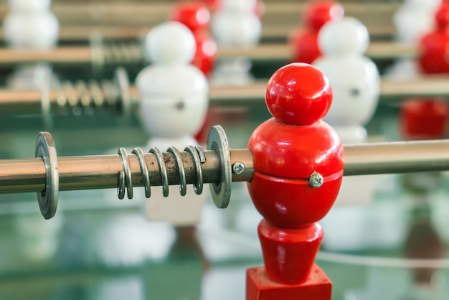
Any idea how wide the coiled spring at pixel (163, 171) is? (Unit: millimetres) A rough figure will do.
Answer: 22 mm
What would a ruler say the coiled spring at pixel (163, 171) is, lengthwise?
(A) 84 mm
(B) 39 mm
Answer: (B)
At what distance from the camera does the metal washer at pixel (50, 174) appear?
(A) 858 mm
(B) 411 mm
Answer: (B)
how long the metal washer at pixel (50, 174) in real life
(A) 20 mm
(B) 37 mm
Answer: (B)
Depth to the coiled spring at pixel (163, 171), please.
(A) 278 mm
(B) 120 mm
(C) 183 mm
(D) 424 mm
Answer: (D)
